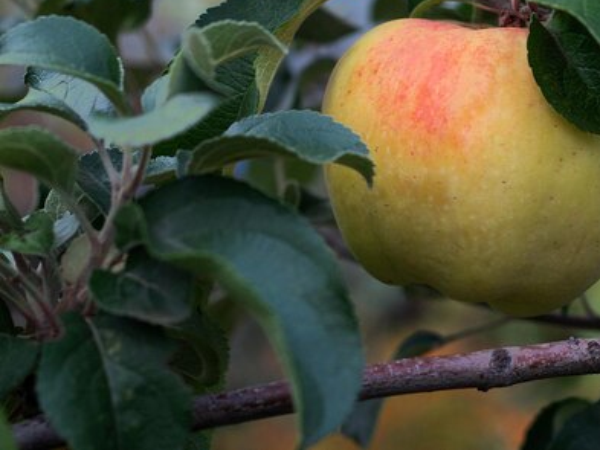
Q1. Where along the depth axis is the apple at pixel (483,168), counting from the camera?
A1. 42.2 cm

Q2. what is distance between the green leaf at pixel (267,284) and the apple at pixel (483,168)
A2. 7.2 cm

